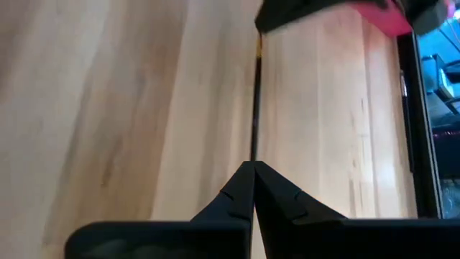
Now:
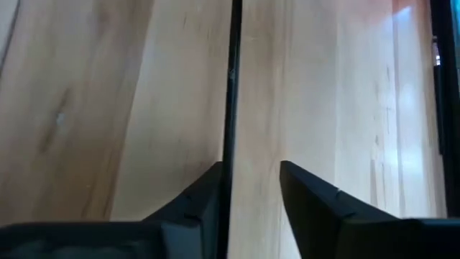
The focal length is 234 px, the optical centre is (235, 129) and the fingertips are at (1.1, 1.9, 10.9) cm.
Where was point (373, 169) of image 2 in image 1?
[352, 188]
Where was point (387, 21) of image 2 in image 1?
[359, 61]
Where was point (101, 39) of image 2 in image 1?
[141, 98]
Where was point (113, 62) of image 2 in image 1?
[149, 114]
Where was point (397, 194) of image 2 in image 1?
[373, 208]
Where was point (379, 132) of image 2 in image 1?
[356, 156]
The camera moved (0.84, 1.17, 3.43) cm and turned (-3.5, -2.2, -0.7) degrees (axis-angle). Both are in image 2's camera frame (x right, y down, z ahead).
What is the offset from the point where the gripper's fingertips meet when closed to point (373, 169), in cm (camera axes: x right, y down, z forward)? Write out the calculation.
Match in image 1: (352, 188)
Lens distortion: small
Without the rotation = (352, 188) rotated by (3.5, 2.2, 0.7) degrees = (361, 176)
Disparity in x = 361 - 373 = -12 px
Pixels from centre = 361 - 235 = 126 px
Depth = (focal length * move right - pixels from centre * move ahead) / disparity = (234 * 0.84 - 126 * 3.43) / (-12) = (196.56 - 432.18) / (-12) = -235.62 / (-12) = 19.6 cm
Right of the camera = (x - centre x) * depth / focal length = (373 - 235) * 19.6 / 234 = 11.6 cm
Down from the camera = (y - centre y) * depth / focal length = (169 - 129) * 19.6 / 234 = 3.4 cm
Offset = (right, down, depth) - fingertips = (11.6, 3.4, 19.6) - (1.1, 1.9, 10.9) = (10.5, 1.5, 8.7) cm
Would closing now pinch that exact spot? no
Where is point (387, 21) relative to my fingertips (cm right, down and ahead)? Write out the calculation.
Match in image 1: (359, 61)
Lens distortion: small
Without the rotation = (359, 61) rotated by (3.5, 2.2, 0.7) degrees = (374, 45)
Disparity in y = 45 - 21 = 24 px
Pixels from centre = 45 - 129 = -84 px
Depth = (focal length * move down - pixels from centre * move ahead) / disparity = (234 * 1.17 - (-84) * 3.43) / 24 = (273.78 - (-288.12)) / 24 = 561.9 / 24 = 23.4 cm
Right of the camera ~ 15.4 cm
Down from the camera ~ -10.9 cm
Offset = (right, down, depth) - fingertips = (15.4, -10.9, 23.4) - (1.1, 1.9, 10.9) = (14.3, -12.8, 12.5) cm
Would closing now pinch that exact spot? no
